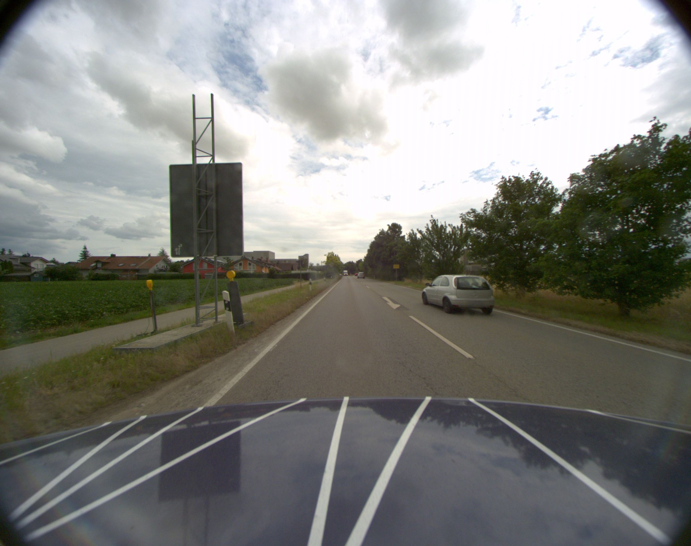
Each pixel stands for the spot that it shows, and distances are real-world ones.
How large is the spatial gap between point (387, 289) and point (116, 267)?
7359 cm

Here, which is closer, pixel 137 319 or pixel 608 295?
pixel 608 295

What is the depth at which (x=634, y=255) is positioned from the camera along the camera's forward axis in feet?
23.0

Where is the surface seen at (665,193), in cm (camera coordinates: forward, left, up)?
(740, -973, 251)

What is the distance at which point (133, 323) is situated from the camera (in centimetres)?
948

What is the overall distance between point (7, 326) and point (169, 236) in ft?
18.5

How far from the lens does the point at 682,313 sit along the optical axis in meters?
8.80

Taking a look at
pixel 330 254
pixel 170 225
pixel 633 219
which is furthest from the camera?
pixel 330 254

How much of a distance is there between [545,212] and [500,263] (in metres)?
2.91

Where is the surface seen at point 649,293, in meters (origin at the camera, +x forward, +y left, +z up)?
(7.22, -9.00, -0.52)

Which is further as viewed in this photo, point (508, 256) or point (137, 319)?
point (508, 256)

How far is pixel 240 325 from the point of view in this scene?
6.17 m

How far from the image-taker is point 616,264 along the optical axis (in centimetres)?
812

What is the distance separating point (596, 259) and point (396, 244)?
35.7 m

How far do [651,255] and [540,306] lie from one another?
4.92m

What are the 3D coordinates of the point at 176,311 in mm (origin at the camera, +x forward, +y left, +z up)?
(11994, 8438, -1784)

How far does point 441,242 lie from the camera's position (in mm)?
22393

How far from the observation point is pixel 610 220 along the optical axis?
22.9 ft

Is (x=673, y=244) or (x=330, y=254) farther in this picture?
(x=330, y=254)

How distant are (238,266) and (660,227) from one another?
69.7 m

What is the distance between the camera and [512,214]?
12.5m

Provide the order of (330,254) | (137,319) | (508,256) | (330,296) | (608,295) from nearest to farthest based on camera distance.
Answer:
(608,295), (137,319), (508,256), (330,296), (330,254)

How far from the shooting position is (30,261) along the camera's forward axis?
62004mm
